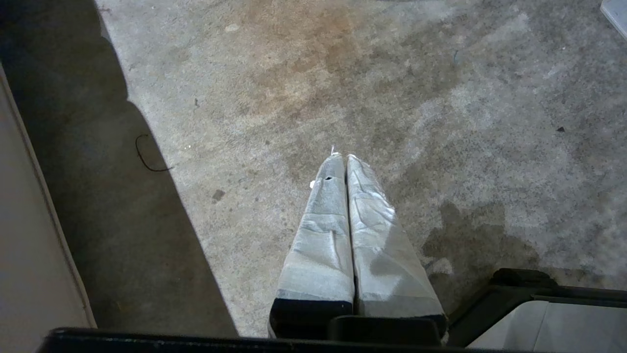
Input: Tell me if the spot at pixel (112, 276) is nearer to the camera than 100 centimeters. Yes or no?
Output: Yes.
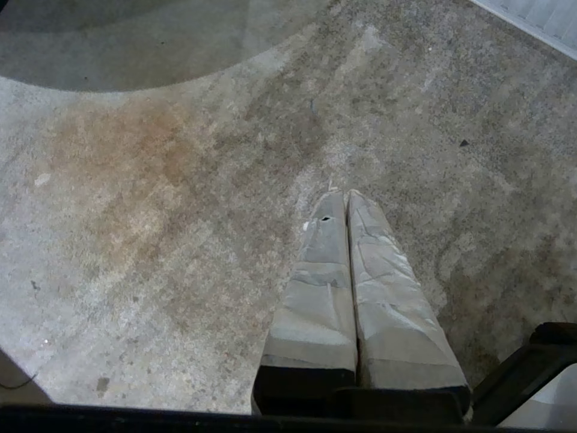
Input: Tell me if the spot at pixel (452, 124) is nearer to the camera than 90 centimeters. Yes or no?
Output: Yes.
